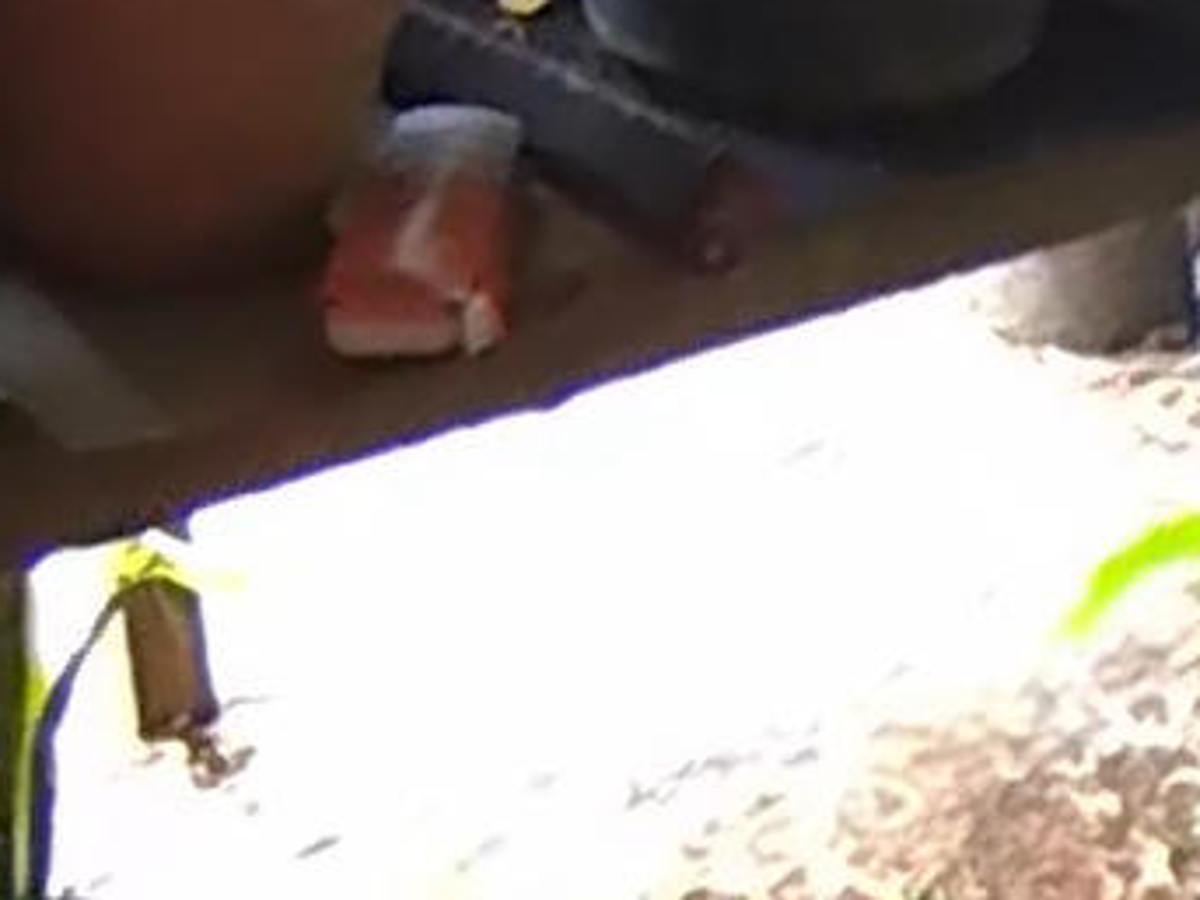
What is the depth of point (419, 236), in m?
0.67
